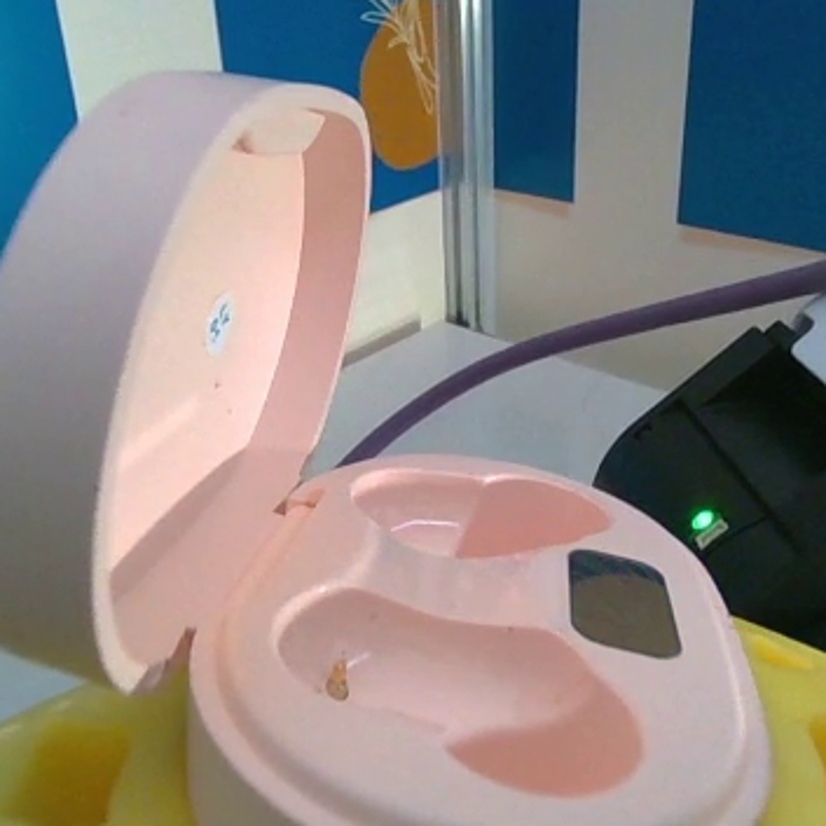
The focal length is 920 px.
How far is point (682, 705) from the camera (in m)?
0.061
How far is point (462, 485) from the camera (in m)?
0.089
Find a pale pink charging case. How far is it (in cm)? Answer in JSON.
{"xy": [471, 677], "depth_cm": 6.5}
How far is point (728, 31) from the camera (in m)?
0.750
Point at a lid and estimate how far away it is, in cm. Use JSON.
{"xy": [111, 310], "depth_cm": 4.9}
